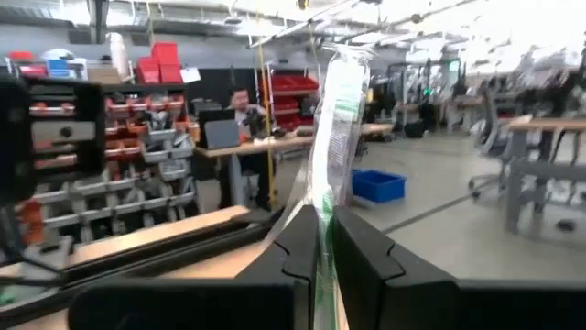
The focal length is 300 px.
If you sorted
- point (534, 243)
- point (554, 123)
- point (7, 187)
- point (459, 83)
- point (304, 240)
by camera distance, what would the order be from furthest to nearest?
point (459, 83) > point (534, 243) > point (554, 123) > point (7, 187) > point (304, 240)

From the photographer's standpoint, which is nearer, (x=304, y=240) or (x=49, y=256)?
(x=304, y=240)

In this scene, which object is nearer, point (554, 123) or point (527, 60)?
point (554, 123)

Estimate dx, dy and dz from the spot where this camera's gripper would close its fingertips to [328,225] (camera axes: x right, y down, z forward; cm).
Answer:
(0.1, 0.1, -1.0)

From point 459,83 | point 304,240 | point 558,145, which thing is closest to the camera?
point 304,240

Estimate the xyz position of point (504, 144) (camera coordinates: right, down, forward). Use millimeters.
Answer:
(1977, -209, 2767)

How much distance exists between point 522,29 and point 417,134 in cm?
214.1

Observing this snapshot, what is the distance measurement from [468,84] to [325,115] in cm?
592.3

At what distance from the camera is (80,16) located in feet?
12.957

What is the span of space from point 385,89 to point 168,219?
4552mm

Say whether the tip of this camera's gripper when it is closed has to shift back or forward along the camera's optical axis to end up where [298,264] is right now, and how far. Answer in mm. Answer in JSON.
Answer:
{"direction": "back", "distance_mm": 46}

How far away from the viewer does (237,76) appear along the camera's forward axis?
4438 millimetres

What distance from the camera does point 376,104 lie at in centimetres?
523.9

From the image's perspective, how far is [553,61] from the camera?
13.347 feet

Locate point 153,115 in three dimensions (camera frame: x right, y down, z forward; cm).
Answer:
(-87.5, -31.3, 182.9)

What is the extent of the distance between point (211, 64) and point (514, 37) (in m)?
4.635

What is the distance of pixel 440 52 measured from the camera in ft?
16.907

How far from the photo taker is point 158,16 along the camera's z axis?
4236 millimetres

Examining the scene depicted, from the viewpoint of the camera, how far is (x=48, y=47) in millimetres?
3845

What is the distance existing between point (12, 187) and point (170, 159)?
6.069ft

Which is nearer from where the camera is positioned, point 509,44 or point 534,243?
point 534,243

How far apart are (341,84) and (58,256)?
0.475 metres

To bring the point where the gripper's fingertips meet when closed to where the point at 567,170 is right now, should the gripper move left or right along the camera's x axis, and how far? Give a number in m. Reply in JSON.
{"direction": "right", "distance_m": 1.724}

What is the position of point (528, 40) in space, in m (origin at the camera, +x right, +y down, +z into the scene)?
(3.420, -1.833, 4.278)

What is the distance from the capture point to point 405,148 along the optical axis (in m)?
5.404

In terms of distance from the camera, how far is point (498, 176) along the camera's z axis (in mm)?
3270

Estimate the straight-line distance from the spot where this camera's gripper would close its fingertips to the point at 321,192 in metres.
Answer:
0.010
